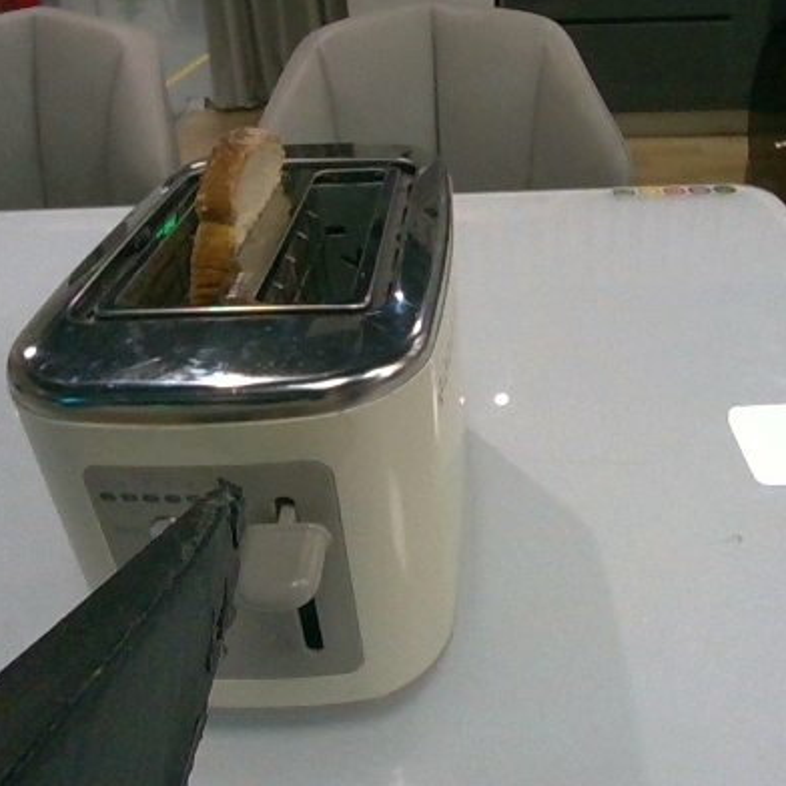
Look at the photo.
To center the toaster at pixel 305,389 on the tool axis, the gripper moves 6 centimetres left and 8 centimetres down.
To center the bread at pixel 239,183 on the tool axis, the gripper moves 10 centimetres left and 5 centimetres down.
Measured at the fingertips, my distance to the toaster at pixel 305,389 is 16 centimetres.
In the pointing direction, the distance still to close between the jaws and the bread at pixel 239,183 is 24 centimetres.
